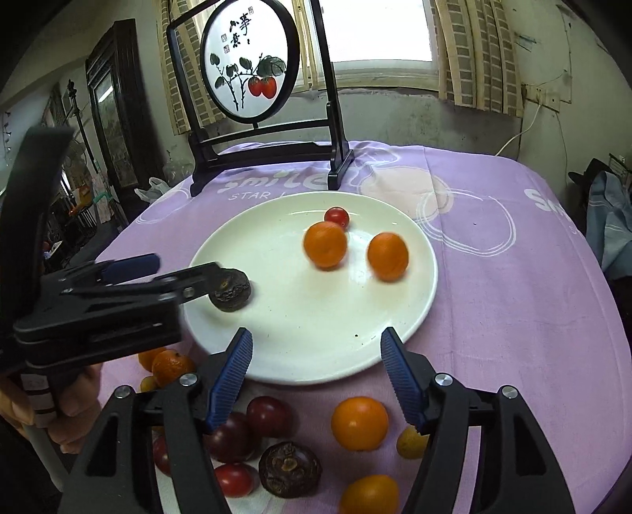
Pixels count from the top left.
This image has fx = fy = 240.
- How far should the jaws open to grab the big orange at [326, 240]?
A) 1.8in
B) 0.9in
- A) 1.8in
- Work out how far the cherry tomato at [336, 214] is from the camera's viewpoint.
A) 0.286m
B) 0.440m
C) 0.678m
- A) 0.286m
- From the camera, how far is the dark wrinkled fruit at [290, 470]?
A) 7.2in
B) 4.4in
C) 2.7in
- B) 4.4in
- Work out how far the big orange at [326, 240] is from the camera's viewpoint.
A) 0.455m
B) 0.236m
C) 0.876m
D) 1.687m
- B) 0.236m
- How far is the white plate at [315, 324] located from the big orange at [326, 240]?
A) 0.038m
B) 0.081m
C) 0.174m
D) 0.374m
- B) 0.081m
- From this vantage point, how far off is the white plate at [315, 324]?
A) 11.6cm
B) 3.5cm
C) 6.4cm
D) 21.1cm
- D) 21.1cm
